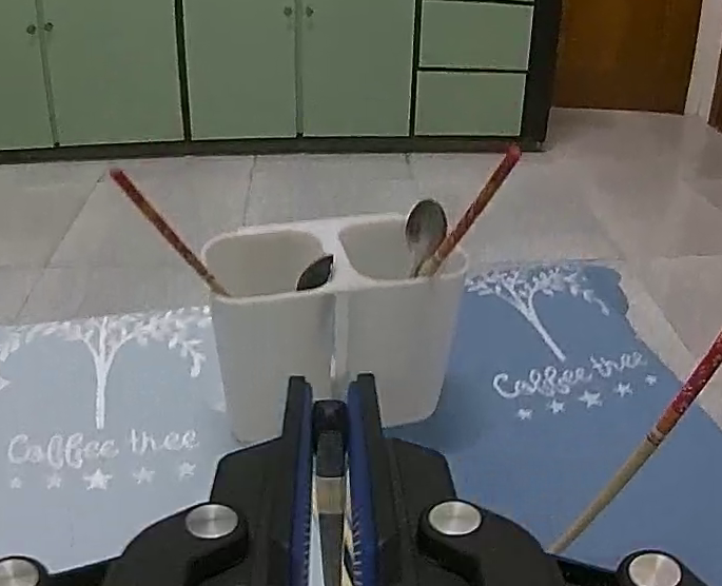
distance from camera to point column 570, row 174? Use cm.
about 201 centimetres
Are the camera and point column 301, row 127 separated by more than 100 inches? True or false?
false
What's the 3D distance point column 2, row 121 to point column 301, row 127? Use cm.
about 104 centimetres
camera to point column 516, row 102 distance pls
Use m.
about 2.03 metres
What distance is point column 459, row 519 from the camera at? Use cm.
about 8 centimetres
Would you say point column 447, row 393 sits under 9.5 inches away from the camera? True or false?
false
